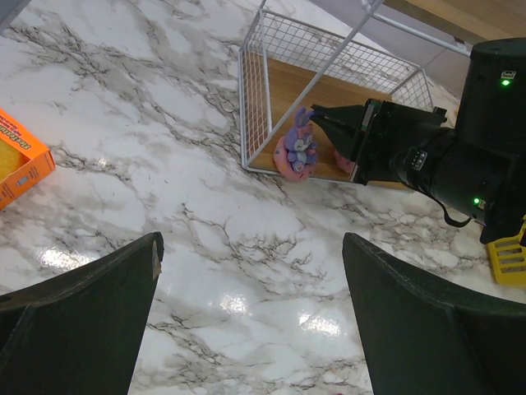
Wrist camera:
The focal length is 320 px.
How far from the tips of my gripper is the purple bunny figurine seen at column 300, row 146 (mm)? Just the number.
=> 260
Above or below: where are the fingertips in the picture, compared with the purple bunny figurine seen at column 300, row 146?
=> below
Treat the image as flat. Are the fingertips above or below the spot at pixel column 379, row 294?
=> above
